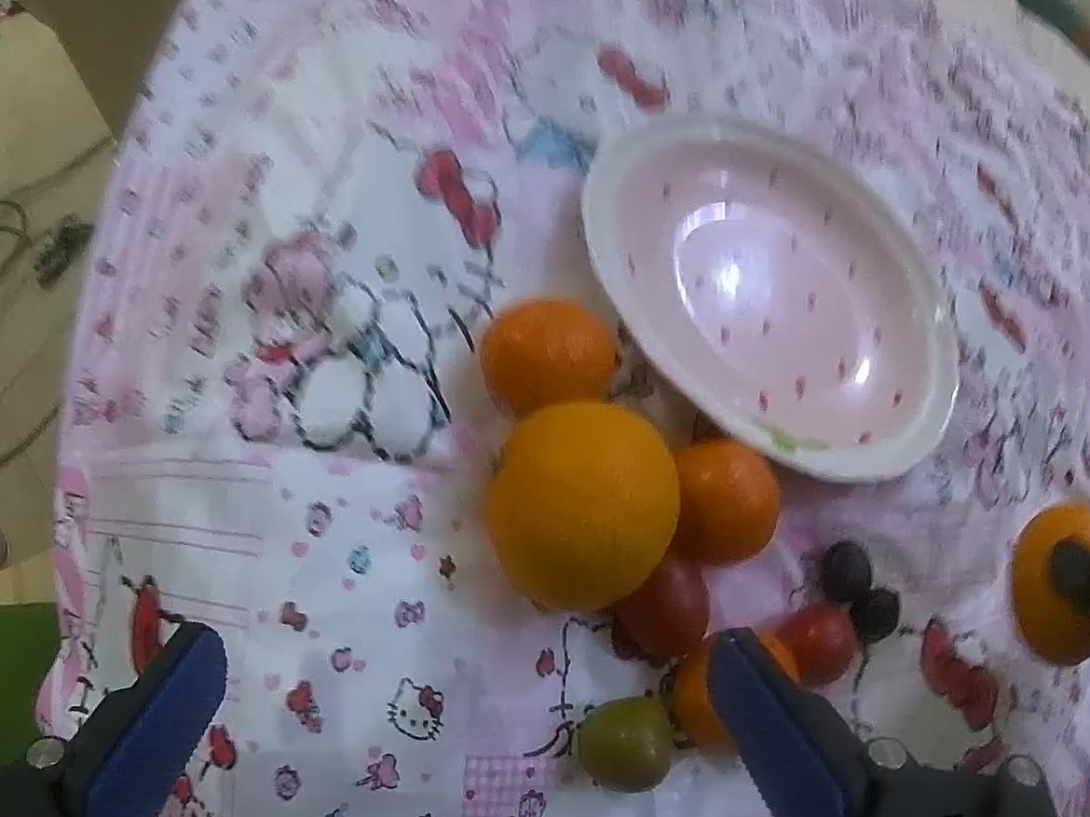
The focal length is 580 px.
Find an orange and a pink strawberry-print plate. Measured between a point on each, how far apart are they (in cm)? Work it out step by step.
Orange: pixel (582, 493), depth: about 14.6 cm
Pink strawberry-print plate: pixel (758, 274), depth: about 23.6 cm
Offset across the image: about 14.6 cm
Depth offset = 23.6 - 14.6 = 9.0 cm
Total distance = sqrt(offset across the image^2 + depth offset^2) = sqrt(14.6^2 + 9.0^2) = 17.2 cm
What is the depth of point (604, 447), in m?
0.150
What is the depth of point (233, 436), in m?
0.182
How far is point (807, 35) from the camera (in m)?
0.306
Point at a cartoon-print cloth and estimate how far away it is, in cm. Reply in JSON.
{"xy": [386, 88], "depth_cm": 21.5}
